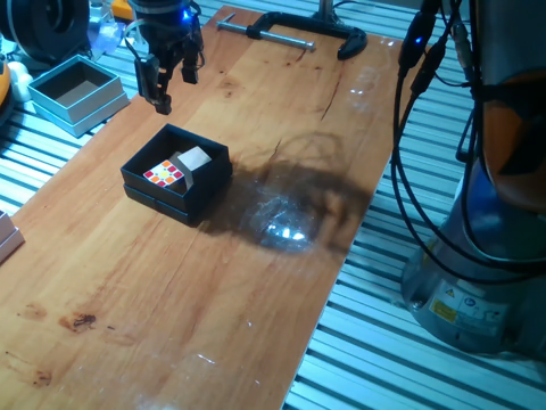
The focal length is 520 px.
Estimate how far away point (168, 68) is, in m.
0.752
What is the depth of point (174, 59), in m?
0.752
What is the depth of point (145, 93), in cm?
75.2
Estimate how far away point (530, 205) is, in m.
0.495
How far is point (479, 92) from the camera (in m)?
0.508
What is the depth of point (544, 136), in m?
0.462
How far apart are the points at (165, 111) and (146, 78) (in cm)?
7.5
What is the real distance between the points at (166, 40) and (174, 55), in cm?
3.4
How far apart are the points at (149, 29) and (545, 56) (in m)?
0.480
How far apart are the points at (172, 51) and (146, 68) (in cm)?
5.3
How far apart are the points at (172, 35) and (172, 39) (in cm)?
0.5
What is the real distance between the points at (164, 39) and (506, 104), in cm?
44.4
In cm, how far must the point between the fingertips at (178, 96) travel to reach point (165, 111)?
4.9
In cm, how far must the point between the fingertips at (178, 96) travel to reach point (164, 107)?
5.1
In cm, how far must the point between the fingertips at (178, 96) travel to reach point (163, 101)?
5.5
